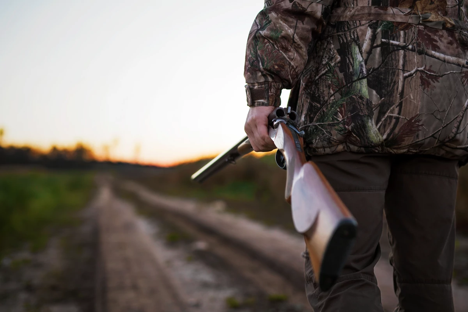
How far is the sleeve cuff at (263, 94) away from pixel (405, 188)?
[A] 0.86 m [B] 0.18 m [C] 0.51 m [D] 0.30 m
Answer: [C] 0.51 m
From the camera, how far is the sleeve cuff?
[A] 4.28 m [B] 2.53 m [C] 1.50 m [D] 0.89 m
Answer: [C] 1.50 m
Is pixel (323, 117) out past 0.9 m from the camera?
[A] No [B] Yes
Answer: [B] Yes
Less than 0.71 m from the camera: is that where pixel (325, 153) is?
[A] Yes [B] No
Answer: [B] No
